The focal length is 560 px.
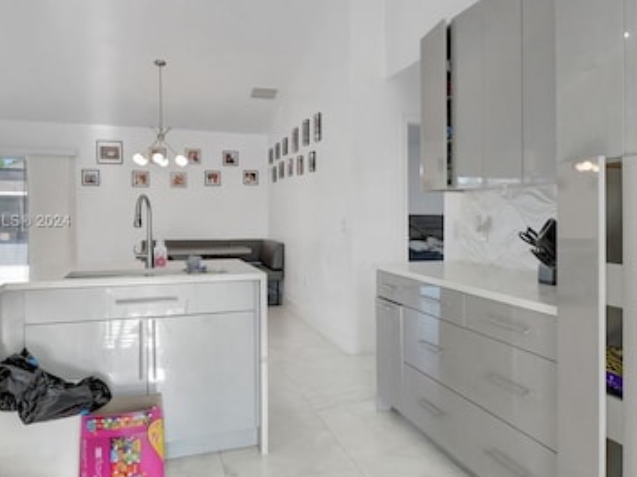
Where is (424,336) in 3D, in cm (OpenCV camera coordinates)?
(51, 47, 263)

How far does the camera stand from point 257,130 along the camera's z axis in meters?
9.15

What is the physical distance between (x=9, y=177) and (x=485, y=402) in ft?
26.4

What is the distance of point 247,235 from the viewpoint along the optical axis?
936 centimetres

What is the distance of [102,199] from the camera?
8.86 m

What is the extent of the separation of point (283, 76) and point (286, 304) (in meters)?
2.88

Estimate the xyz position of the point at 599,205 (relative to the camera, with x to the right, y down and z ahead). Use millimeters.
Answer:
(768, -91, 1409)

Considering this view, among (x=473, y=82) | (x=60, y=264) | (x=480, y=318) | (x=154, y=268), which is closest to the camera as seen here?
(x=480, y=318)

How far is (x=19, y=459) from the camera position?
2.45m

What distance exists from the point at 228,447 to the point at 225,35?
4.47m

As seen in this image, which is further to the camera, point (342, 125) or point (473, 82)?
point (342, 125)

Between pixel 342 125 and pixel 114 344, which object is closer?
pixel 114 344

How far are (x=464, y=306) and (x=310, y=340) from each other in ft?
10.4

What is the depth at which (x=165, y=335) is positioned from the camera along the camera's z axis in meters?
2.78

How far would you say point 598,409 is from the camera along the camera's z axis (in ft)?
4.72

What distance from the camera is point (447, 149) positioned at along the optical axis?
2.87 metres

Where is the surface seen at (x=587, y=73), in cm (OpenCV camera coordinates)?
(75, -47, 145)

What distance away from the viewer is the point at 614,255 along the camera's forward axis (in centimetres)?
141

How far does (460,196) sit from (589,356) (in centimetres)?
209

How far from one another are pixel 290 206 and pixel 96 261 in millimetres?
3388

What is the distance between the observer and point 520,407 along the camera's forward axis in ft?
6.13

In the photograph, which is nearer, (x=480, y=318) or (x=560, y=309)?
(x=560, y=309)

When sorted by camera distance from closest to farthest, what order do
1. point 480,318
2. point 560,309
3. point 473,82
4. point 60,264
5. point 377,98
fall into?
point 560,309 < point 480,318 < point 473,82 < point 377,98 < point 60,264
